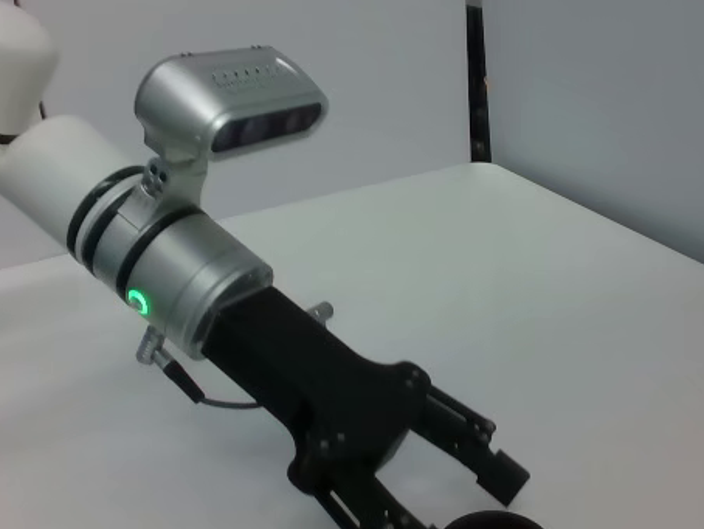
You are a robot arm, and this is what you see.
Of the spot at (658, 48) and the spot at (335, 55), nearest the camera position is the spot at (658, 48).
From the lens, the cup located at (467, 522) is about 16.6 in away.
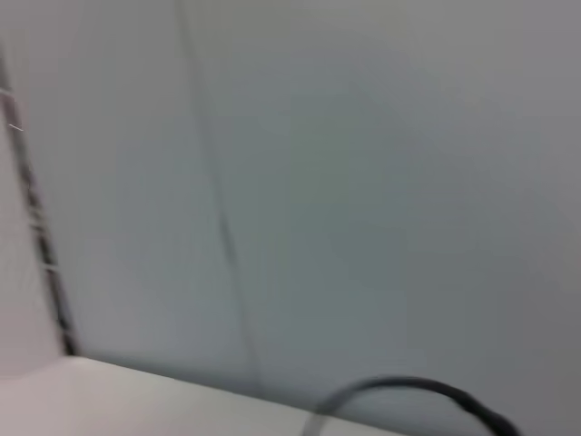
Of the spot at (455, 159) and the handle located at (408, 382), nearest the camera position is the spot at (455, 159).
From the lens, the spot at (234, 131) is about 22.6 in away.
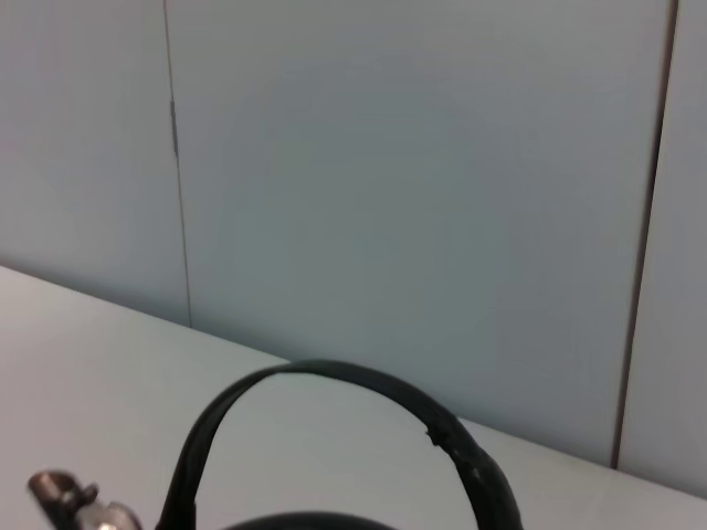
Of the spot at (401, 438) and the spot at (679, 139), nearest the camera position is the spot at (679, 139).
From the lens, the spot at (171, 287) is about 25.7 in away.
